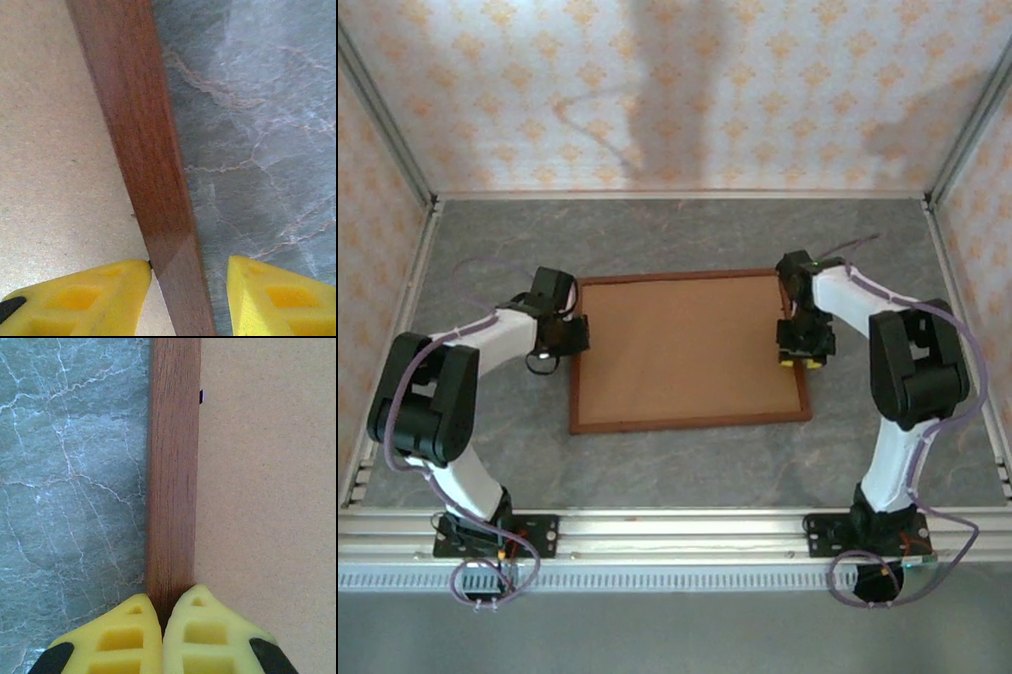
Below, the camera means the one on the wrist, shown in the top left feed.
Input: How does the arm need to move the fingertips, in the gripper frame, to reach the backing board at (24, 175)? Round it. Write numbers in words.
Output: five centimetres left, three centimetres up, one centimetre forward
